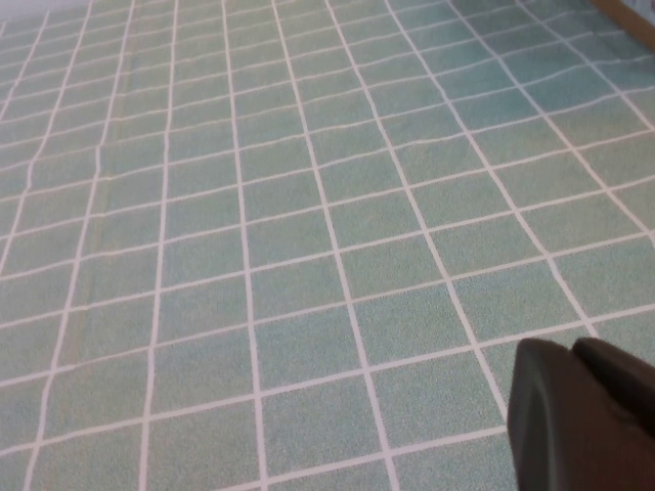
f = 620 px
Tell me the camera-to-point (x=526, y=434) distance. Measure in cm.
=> 10.4
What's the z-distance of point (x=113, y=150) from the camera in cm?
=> 45.7
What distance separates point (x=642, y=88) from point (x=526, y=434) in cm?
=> 35.1
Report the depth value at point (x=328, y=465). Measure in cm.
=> 24.0
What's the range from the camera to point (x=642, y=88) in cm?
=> 38.5
